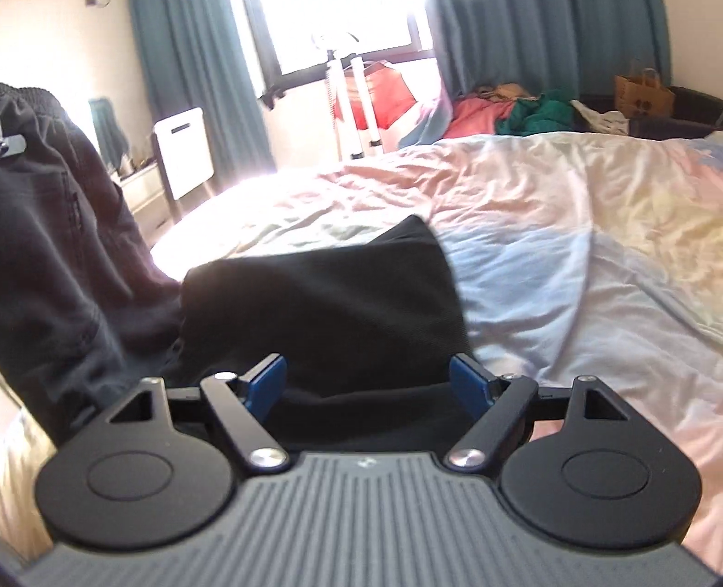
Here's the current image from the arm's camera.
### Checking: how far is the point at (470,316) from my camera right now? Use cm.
Its depth is about 32 centimetres.

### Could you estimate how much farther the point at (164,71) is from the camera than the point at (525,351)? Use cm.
Looks like 133 centimetres.

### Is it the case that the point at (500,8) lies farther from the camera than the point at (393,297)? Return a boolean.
True

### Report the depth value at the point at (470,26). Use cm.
It's about 123 centimetres away.

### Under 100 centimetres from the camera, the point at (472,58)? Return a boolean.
False

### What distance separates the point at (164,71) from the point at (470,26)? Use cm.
Somewhere around 184 centimetres.

